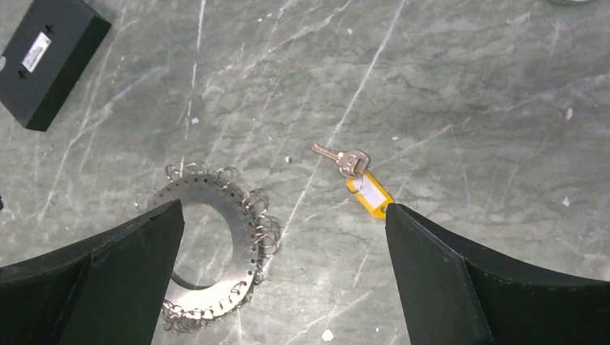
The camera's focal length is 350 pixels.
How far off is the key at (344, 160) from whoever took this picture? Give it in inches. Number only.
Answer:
12.3
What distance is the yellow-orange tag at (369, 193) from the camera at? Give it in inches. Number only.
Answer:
12.0
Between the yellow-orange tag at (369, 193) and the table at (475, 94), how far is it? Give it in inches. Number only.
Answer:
4.6
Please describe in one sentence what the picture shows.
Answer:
The picture shows a marbled surface, seen between two gripper fingers, on which lie a key with a tag, a flat metal object edged with wire loops, and a box-like object in the upper left corner.
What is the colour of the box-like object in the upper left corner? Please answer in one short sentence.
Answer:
The box-like object is black.
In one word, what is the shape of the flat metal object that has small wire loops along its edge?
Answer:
Ring
